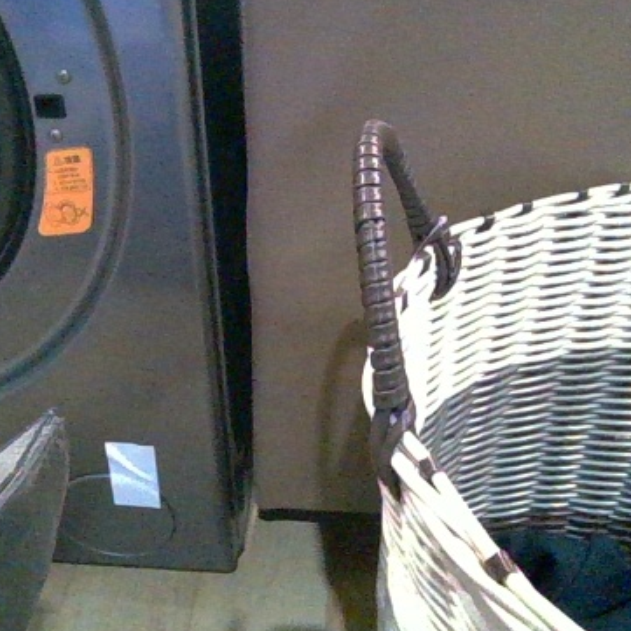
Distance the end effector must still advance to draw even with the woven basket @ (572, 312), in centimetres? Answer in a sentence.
The gripper's remaining advance to be level with the woven basket is 31.6 cm.
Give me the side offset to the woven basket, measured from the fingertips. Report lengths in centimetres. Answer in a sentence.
The horizontal offset in the image from the tool tip to the woven basket is 18.7 cm to the right.
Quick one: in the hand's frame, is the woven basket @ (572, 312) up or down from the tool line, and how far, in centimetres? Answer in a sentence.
The TCP, moving up or down in the tool frame to center on the woven basket @ (572, 312), needs to go 18.7 cm down.
